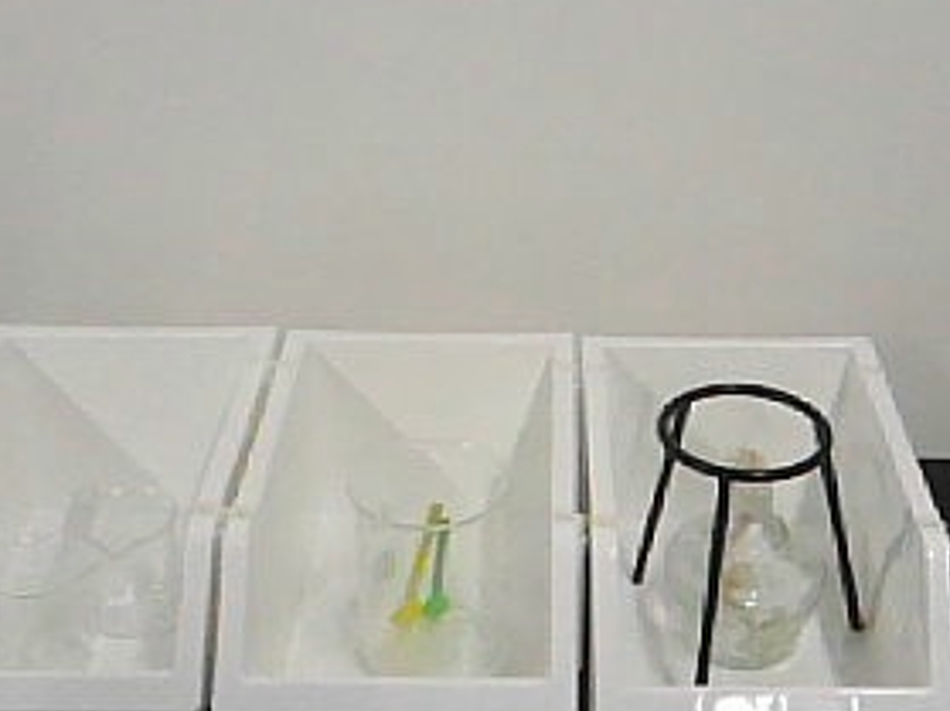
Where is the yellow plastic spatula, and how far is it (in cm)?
(413, 607), 82.3 cm
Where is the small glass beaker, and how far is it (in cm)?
(62, 569), 87.5 cm
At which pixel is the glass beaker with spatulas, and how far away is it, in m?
(420, 597), 0.819 m
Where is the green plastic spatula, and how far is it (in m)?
(437, 603), 0.830 m
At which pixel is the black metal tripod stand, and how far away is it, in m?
(771, 389), 0.882 m
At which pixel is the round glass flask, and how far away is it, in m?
(771, 532), 0.808 m
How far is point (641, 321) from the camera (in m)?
0.950
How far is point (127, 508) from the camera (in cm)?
92.0
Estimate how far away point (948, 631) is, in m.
0.714
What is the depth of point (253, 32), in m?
0.888
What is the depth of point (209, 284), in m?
0.949
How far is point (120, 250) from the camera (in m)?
0.938
